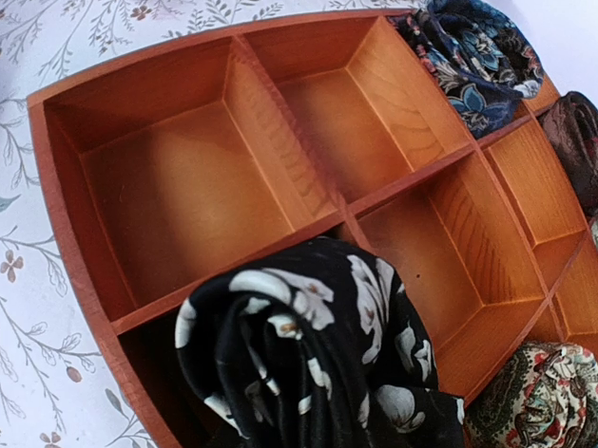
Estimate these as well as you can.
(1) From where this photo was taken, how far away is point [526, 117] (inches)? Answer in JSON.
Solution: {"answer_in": 6.4}
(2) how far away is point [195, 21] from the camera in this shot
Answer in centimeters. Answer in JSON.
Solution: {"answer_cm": 17.0}
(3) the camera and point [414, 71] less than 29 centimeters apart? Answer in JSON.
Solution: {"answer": true}
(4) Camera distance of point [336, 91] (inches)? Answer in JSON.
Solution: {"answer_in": 7.0}
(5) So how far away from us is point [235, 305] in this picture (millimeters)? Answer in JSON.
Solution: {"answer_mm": 61}
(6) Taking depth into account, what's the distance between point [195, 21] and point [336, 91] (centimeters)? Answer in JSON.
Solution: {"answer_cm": 10.1}
